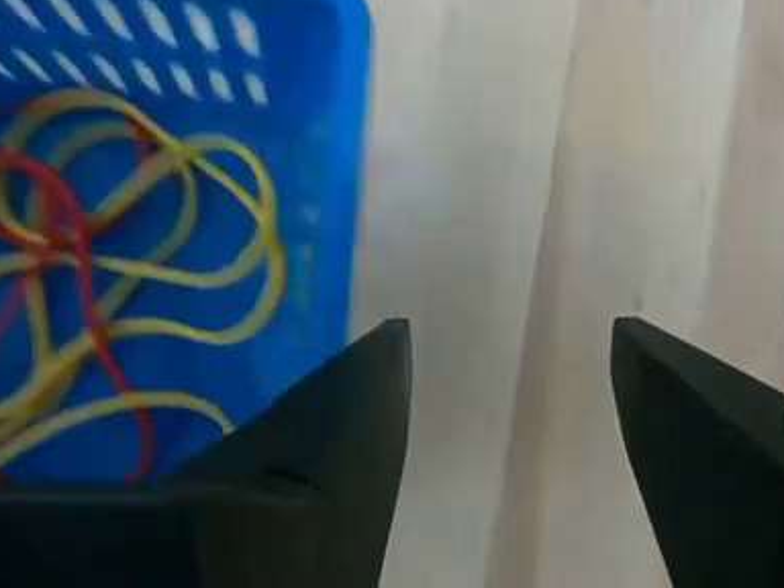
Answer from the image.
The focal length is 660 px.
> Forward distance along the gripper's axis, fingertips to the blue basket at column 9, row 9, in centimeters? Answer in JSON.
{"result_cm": 1.8}
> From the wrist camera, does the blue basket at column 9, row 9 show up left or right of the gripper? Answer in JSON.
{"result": "left"}
